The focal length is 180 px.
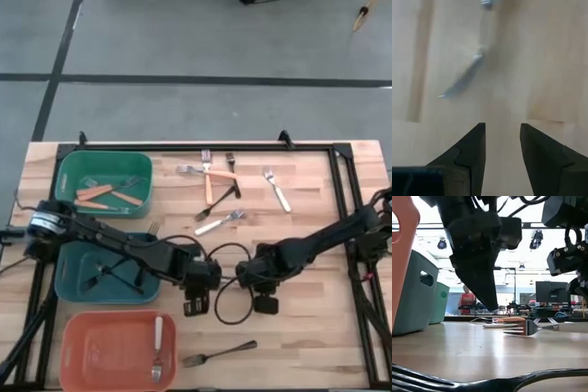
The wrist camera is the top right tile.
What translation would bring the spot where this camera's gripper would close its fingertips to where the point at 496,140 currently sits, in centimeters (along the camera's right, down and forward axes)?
(-0.3, 1.5, 3.8)

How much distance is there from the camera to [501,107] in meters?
0.148

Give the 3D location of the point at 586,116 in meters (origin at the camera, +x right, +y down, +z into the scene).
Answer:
(0.084, 0.016, 0.153)

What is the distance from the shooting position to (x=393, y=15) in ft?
0.470

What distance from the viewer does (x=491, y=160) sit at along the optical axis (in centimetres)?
14.7

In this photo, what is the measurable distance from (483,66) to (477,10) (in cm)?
4.8

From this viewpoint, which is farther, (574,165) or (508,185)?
(508,185)

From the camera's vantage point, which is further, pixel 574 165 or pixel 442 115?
pixel 442 115

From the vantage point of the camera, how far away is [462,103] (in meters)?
0.146

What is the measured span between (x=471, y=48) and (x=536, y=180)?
4.34 inches

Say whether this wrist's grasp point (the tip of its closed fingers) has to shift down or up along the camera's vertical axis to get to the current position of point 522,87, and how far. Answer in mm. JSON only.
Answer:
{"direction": "up", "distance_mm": 29}

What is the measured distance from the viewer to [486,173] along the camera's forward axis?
14.6 cm

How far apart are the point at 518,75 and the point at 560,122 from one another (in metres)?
0.055

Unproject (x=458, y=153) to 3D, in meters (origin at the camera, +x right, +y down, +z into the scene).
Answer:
(-0.012, 0.021, 0.066)

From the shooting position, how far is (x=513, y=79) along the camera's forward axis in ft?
0.490

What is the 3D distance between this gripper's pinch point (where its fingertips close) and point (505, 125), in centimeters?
3.9

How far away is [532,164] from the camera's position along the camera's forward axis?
8.5cm

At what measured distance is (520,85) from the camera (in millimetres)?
150

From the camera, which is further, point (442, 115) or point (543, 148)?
point (442, 115)

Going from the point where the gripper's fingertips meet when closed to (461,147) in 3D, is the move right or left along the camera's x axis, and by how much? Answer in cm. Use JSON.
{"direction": "left", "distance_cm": 2.0}

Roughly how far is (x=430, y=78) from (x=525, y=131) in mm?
91

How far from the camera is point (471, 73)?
147 millimetres

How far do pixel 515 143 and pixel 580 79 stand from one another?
7.9cm

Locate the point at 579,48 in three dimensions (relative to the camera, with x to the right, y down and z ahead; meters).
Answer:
(0.077, -0.043, 0.154)

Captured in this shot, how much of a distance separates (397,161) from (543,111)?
0.419 feet
